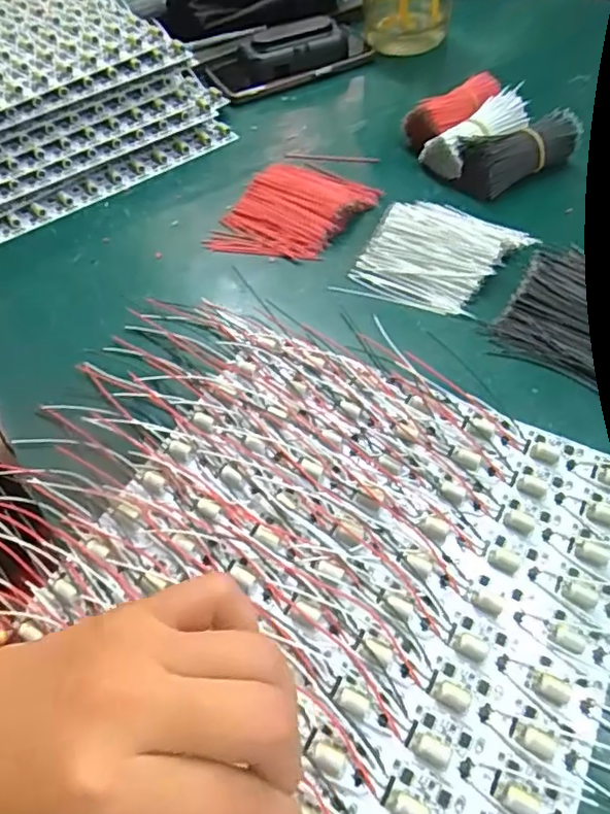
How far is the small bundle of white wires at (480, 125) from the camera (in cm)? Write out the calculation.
Endpoints: (428, 170), (525, 102)
Actual span: about 9.5 cm
Span in pixels = sqrt((525 - 428)^2 + (170 - 102)^2) = 118 px
Focal length: about 600 px
Depth = focal length * actual span / span in pixels = 600 * 9.5 / 118 = 48.3 cm
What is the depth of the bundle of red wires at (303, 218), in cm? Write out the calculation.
Endpoints: (205, 244), (380, 193)
Actual span: about 13.9 cm
Span in pixels = sqrt((380 - 205)^2 + (244 - 193)^2) = 182 px
Depth = focal length * actual span / span in pixels = 600 * 13.9 / 182 = 45.8 cm
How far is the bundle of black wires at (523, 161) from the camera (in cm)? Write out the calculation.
Endpoints: (449, 182), (580, 135)
Actual span: about 10.9 cm
Span in pixels = sqrt((580 - 449)^2 + (182 - 135)^2) = 139 px
Depth = focal length * actual span / span in pixels = 600 * 10.9 / 139 = 47.1 cm
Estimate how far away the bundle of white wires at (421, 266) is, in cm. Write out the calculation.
Endpoints: (329, 287), (538, 240)
Actual span: about 14.7 cm
Span in pixels = sqrt((538 - 329)^2 + (287 - 240)^2) = 214 px
Depth = focal length * actual span / span in pixels = 600 * 14.7 / 214 = 41.2 cm
